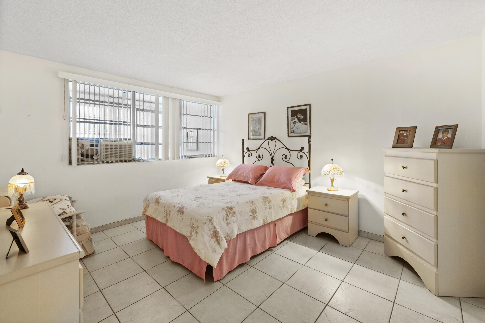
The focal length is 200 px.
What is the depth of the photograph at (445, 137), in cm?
192.7
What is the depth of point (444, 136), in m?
1.917
